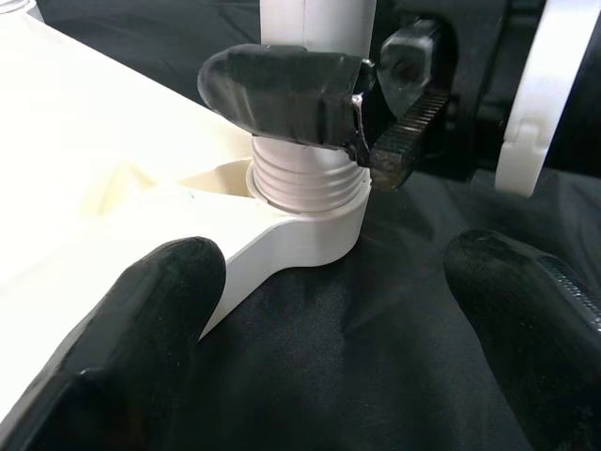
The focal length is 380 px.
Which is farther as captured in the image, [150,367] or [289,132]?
[289,132]

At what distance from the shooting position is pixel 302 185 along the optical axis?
0.519 ft

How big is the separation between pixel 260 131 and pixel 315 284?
0.328ft

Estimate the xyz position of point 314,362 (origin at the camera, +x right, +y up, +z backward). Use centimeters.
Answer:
(0.4, -5.9, -16.6)

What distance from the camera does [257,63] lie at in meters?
0.103

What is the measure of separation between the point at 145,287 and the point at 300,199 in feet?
0.328

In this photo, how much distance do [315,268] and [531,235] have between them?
13.2 centimetres

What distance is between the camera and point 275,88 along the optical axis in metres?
0.100

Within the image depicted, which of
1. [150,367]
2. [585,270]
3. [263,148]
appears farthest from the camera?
[585,270]

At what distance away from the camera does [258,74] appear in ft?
0.337

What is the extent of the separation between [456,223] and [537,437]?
0.172 metres

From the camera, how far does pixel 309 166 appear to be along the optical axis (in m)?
0.151

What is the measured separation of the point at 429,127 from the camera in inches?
3.63

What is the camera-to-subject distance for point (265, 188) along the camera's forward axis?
16.9 cm

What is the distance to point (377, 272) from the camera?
0.664 feet

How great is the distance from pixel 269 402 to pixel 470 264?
10.5 cm

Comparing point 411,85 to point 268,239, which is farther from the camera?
point 268,239

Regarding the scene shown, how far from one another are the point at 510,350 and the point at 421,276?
0.424 ft

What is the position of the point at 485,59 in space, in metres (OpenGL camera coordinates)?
(0.040, 0.036, -0.084)

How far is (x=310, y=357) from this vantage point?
167 millimetres

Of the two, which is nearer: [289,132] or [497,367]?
[497,367]

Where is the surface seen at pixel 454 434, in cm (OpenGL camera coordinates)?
(5.7, -8.0, -14.7)

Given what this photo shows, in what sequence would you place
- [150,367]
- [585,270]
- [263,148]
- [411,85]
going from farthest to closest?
[585,270], [263,148], [411,85], [150,367]
